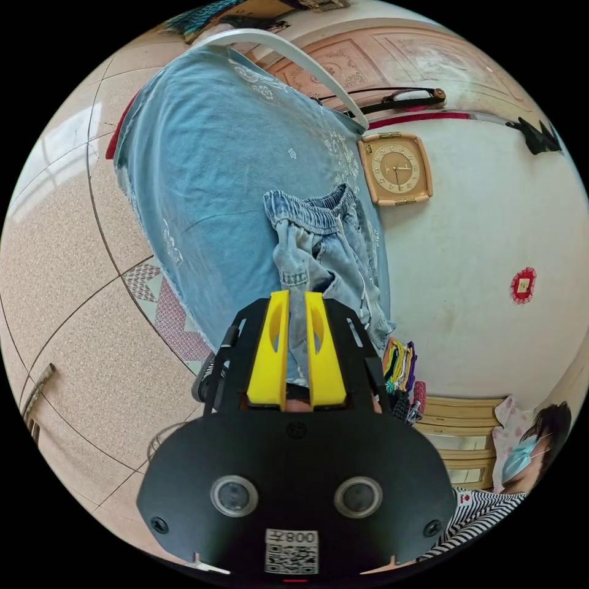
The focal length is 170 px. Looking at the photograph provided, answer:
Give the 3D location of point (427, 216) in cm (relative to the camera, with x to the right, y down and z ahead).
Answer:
(76.1, -47.3, 75.5)

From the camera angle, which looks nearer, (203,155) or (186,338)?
(203,155)

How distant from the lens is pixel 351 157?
0.542m

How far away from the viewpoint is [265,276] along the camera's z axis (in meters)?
0.240

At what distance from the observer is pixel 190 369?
631mm

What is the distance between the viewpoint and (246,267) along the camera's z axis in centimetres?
22.0

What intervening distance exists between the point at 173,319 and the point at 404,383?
53.38 inches

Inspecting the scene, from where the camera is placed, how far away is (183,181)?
5.93 inches

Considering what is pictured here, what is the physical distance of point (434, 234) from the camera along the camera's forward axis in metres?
0.786

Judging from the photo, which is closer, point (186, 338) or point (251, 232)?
point (251, 232)

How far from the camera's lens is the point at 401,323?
4.094ft

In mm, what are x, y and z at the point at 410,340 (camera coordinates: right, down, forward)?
(991, 358, 1284)

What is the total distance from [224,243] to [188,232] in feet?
0.195

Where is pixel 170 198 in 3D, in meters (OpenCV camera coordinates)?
(-0.166, -0.133, 0.168)

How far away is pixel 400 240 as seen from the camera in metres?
0.929

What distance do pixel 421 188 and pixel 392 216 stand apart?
0.251 metres

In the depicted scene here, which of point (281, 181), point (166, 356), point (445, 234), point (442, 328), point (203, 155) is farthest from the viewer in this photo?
point (442, 328)

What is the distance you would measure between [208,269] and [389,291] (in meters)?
1.218

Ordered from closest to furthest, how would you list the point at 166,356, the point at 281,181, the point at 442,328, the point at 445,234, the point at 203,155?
the point at 203,155, the point at 281,181, the point at 166,356, the point at 445,234, the point at 442,328

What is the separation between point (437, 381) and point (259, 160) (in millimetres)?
2220

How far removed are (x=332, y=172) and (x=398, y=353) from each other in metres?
1.261

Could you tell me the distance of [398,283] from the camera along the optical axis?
3.580 ft

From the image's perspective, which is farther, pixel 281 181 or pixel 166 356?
pixel 166 356
